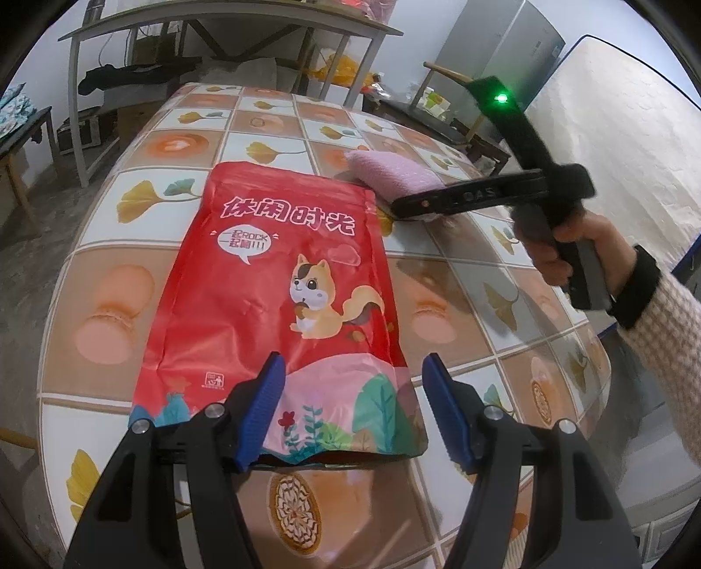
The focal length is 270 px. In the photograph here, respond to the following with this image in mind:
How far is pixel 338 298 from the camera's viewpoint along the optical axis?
14.0 cm

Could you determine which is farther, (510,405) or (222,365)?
(510,405)

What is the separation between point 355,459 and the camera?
11.1 centimetres

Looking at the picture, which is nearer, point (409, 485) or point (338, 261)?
point (409, 485)

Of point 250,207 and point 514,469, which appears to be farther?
point 250,207

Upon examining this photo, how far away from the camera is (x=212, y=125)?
25.0 centimetres

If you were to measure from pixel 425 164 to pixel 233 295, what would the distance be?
37.3cm

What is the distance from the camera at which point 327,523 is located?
0.087 m

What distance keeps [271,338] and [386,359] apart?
0.057 meters

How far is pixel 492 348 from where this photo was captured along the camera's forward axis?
0.189 m

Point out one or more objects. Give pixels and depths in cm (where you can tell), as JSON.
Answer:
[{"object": "mattress", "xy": [621, 145]}, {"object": "grey fridge", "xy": [495, 52]}, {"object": "metal-framed shelf", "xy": [225, 11]}, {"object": "dining table", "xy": [272, 145], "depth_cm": 25.7}]

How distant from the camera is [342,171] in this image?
26.7 centimetres

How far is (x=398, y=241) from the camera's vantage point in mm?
222

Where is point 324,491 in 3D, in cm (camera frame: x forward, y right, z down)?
(9.7, -1.1, 8.7)

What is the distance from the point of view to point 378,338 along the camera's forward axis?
0.447 feet

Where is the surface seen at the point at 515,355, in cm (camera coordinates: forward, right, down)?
(19.4, 13.8, 5.1)

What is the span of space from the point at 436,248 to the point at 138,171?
0.923 ft

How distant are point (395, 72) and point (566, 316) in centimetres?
222.9
